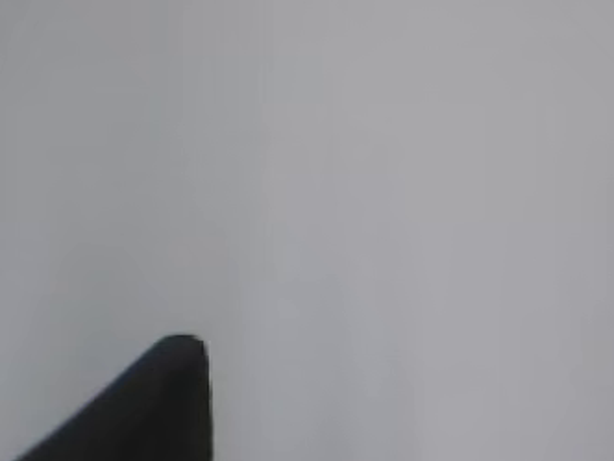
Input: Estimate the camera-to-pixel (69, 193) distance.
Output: 42.6 centimeters.
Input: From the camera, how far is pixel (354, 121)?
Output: 44.3 centimeters.
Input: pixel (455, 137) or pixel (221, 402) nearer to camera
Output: Pixel (221, 402).
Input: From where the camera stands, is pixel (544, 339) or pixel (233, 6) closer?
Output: Pixel (544, 339).
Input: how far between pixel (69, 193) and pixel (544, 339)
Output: 22.0 centimeters.
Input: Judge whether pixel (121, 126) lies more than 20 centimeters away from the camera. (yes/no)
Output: Yes.
